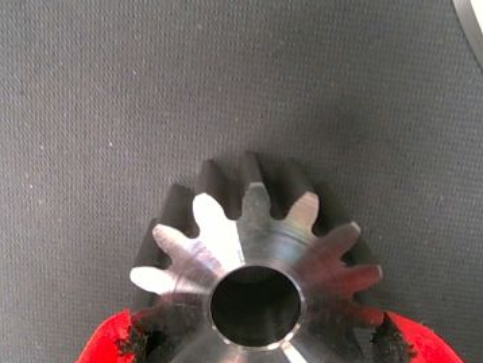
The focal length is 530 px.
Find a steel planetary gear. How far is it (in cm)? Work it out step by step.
Pixel: (255, 308)
Edges: (182, 361), (324, 215)
Size in the image = √((324 − 182)² + (361 − 215)²) = 204 px
Physical size ≈ 3.5 cm
Depth = focal length × physical size / size in the image = 530 × 3.5 / 204 = 9.1 cm
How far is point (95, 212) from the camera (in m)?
0.106
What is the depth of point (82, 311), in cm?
11.2
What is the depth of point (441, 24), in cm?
9.5
